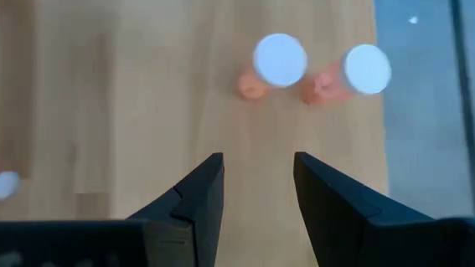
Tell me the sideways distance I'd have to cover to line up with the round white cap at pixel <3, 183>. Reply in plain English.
For the fingers to line up with the round white cap at pixel <3, 183>, the hand should shift 25.1 cm to the left.
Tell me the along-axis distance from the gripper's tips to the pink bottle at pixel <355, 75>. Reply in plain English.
Ignoring sideways offset, the pink bottle at pixel <355, 75> is ahead of the fingertips along the gripper's axis by 4.0 cm.
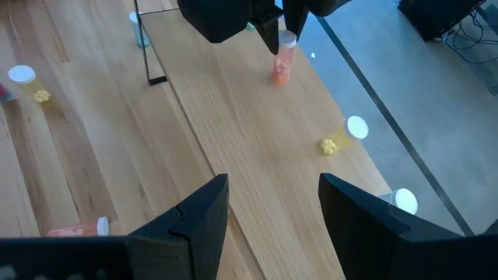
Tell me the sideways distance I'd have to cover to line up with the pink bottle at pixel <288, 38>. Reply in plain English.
For the fingers to line up with the pink bottle at pixel <288, 38>, the hand should shift 2.8 cm to the right.
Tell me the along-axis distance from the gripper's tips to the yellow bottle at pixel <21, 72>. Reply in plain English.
Ignoring sideways offset, the yellow bottle at pixel <21, 72> is ahead of the fingertips along the gripper's axis by 24.5 cm.
